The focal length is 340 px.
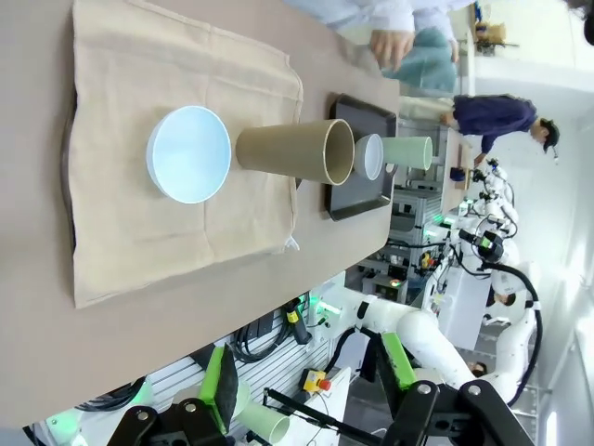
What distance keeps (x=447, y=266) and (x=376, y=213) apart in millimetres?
1916

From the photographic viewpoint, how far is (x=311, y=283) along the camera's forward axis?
769 millimetres

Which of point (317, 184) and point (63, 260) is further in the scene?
point (317, 184)

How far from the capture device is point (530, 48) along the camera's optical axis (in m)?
2.98

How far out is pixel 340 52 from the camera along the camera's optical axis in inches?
27.59

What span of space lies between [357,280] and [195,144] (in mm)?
3127

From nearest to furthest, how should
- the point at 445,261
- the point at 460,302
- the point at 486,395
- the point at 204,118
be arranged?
1. the point at 486,395
2. the point at 204,118
3. the point at 460,302
4. the point at 445,261

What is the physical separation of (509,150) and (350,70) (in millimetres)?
4195

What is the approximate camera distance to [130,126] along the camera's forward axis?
34.5cm

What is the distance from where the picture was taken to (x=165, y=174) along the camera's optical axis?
1.201 ft

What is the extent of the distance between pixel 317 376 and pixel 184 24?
3.660 ft

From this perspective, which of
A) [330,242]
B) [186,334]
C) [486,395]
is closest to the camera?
[486,395]

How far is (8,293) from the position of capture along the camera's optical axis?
25.6 cm

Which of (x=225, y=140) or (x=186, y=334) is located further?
(x=186, y=334)

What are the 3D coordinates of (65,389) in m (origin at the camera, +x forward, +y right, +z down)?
(0.318, -0.290, 0.202)

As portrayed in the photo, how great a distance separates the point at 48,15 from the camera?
0.747 feet

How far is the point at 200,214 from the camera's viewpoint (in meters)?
0.46

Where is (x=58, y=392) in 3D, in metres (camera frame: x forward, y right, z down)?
(0.309, -0.296, 0.204)

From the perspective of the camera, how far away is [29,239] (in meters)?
0.27

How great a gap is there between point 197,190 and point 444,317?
235.8cm

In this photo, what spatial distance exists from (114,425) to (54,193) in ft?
1.37

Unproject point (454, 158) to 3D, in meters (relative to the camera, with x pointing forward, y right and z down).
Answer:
(2.246, 1.162, -0.518)

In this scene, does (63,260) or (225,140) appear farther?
(225,140)
